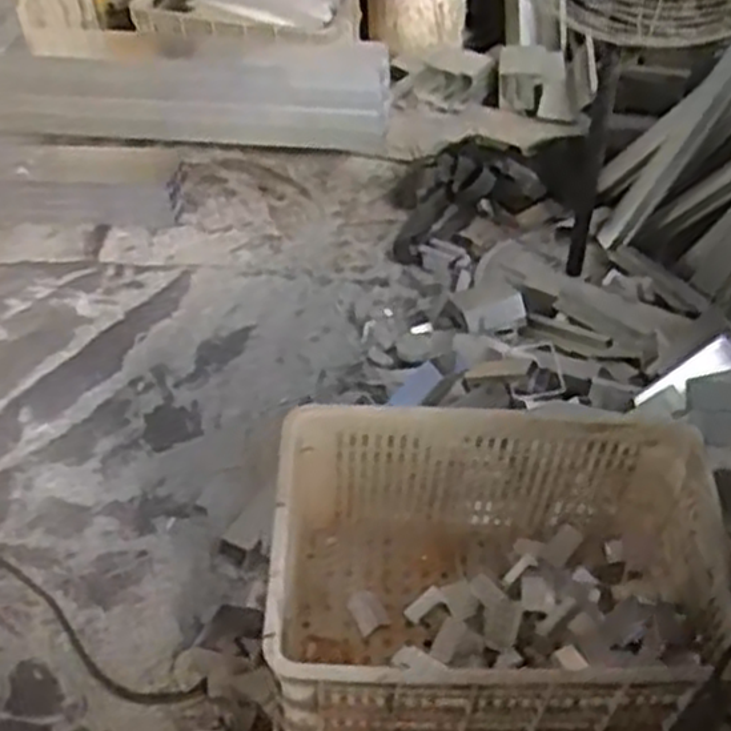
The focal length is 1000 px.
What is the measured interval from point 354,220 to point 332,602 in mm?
1145

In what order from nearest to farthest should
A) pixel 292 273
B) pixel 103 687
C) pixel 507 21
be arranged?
pixel 103 687 < pixel 292 273 < pixel 507 21

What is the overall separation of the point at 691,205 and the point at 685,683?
1.280 meters

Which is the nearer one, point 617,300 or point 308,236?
point 617,300

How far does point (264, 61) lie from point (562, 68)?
0.680 meters

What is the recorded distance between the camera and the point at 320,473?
1.240m

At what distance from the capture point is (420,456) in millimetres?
1231

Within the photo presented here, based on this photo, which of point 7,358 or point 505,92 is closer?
point 7,358

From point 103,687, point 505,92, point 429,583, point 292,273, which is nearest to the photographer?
point 429,583

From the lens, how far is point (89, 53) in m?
2.210

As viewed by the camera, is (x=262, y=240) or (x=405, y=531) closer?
(x=405, y=531)

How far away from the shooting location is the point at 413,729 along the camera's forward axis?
1079mm

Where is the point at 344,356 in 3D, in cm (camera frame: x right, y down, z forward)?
(-4.1, -1.7, 198.6)

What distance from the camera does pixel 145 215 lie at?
6.996 ft

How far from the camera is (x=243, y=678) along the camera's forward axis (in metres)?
1.423

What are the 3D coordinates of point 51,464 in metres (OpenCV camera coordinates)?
(-0.540, 0.172, 1.767)

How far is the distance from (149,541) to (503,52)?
1426 millimetres

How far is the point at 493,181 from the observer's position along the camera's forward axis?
88.63 inches

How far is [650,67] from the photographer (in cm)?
229.8

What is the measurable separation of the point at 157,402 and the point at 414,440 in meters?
0.808

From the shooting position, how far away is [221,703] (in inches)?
56.35

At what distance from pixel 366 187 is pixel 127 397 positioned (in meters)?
0.774

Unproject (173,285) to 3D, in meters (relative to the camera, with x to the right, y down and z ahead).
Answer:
(-0.387, -0.160, 2.083)
